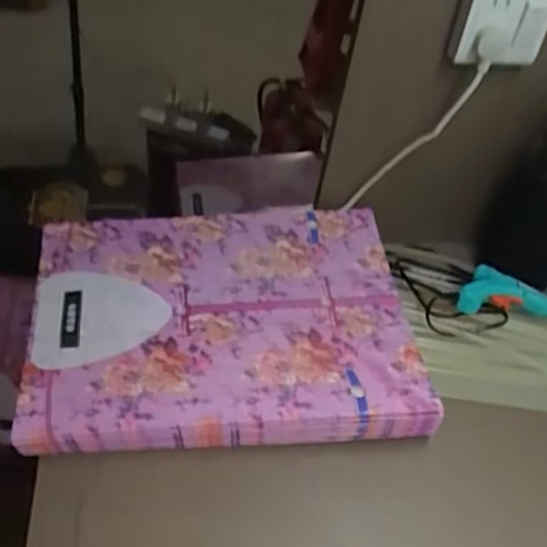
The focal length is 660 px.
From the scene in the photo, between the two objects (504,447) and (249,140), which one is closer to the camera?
(504,447)

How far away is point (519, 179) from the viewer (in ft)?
2.60

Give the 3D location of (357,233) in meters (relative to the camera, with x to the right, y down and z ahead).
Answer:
(0.101, -0.049, 0.801)

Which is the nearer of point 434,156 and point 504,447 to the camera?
point 504,447

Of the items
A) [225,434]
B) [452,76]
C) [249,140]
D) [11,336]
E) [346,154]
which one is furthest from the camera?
[249,140]

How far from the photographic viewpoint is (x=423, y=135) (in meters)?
0.75

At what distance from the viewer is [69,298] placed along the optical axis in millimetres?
702

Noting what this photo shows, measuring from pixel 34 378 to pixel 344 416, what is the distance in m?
0.30

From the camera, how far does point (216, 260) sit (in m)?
0.76

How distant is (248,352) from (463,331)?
261 millimetres

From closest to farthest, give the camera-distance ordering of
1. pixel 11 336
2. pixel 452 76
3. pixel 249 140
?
pixel 452 76 < pixel 11 336 < pixel 249 140

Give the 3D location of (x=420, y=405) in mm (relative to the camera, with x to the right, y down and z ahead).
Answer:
(137, 123, 621)

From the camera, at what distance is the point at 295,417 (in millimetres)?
613

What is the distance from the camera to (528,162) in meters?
0.77

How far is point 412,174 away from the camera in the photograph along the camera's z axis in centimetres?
79.4

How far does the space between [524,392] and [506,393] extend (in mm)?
21

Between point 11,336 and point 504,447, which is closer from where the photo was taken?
point 504,447

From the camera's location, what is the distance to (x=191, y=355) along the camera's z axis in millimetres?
654

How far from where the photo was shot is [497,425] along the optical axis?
2.229 feet

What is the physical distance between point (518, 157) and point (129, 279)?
0.47 m

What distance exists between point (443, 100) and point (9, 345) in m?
0.99

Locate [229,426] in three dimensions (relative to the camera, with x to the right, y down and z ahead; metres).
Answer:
(-0.040, 0.140, 0.601)

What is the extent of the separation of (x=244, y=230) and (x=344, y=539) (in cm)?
36.7
